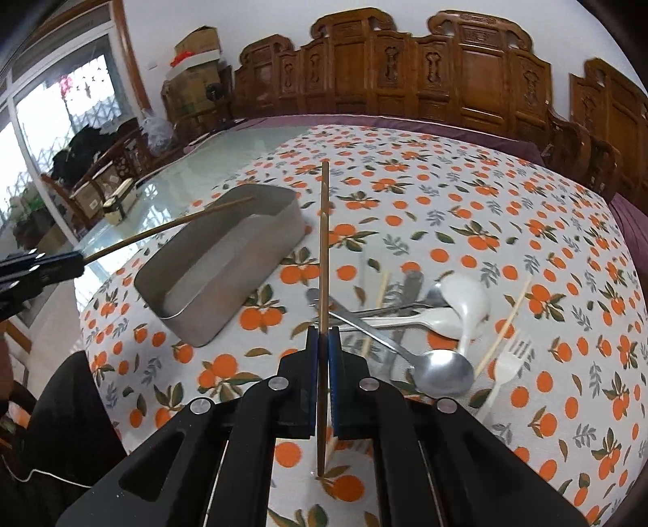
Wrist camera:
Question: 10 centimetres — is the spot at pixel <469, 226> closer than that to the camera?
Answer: No.

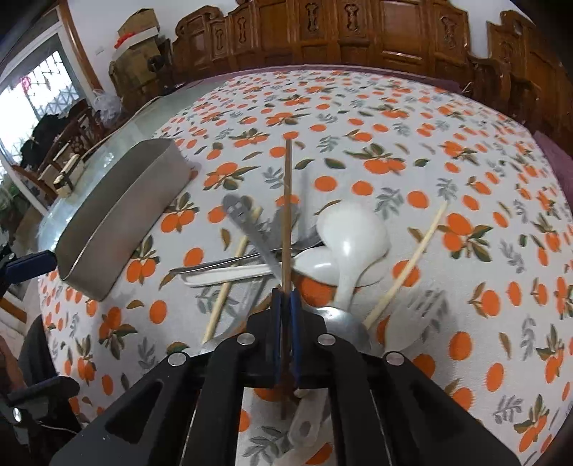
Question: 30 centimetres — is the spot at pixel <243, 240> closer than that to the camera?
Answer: Yes.

